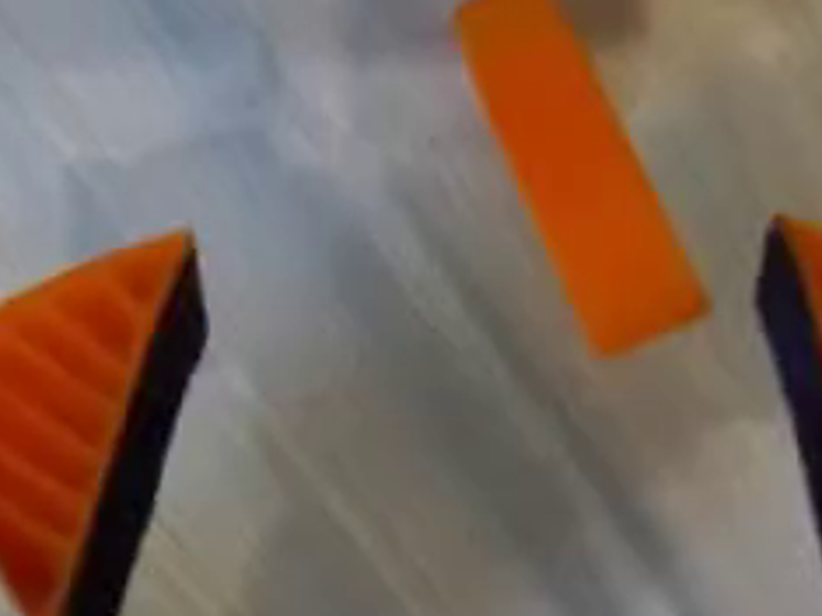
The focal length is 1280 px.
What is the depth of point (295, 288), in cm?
28.6
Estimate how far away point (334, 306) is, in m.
0.289
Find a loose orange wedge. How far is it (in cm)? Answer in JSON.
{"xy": [578, 162], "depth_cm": 19.9}
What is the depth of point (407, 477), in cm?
30.7
